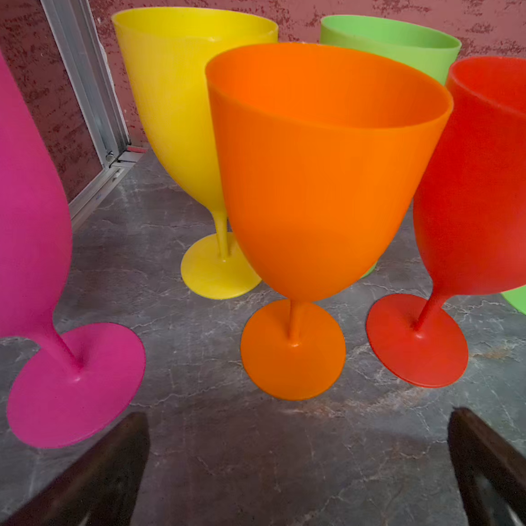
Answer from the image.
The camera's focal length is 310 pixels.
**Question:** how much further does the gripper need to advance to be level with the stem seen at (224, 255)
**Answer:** 0.173 meters.

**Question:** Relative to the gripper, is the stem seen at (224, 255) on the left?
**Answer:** Yes.

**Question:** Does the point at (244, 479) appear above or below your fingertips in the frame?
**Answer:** Below.

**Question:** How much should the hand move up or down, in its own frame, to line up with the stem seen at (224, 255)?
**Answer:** Down: 0.034 meters.

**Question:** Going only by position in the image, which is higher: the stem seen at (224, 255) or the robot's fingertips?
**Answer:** The stem seen at (224, 255).

